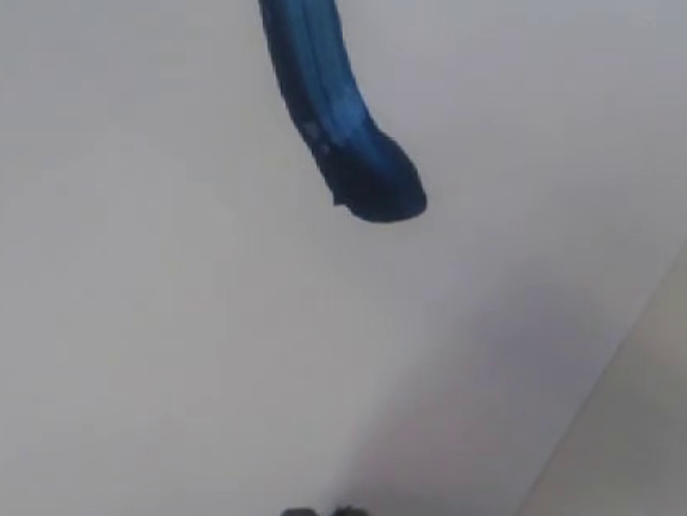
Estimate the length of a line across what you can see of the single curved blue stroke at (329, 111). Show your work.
True span ≈ 1.3 cm
Opposite edges: (296, 128), (360, 97)
Span in the image = √((360 − 296)² + (128 − 97)²) = 71 px
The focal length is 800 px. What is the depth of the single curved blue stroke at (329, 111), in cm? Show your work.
Distance = focal length × true span ÷ span in the image = 800 × 1.3 ÷ 71 = 14.6 cm
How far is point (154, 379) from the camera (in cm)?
13.9
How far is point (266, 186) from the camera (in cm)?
14.8
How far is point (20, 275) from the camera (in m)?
0.14
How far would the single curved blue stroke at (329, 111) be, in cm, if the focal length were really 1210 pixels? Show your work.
Distance = focal length × true span ÷ span in the image = 1210 × 1.3 ÷ 71 = 22.2 cm
